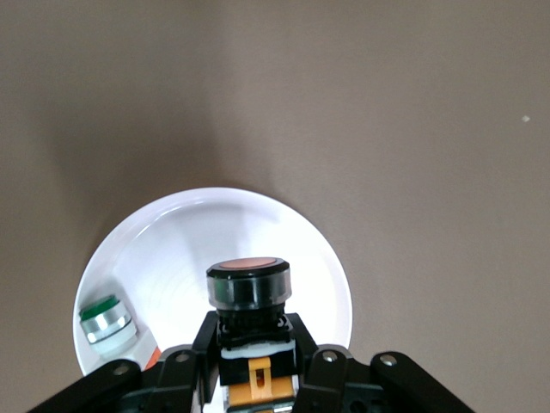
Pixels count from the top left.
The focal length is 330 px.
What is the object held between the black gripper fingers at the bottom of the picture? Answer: A push-button switch
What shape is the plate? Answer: Round
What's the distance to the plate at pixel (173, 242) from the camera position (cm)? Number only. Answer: 22.0
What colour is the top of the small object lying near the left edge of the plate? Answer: Its top is green.
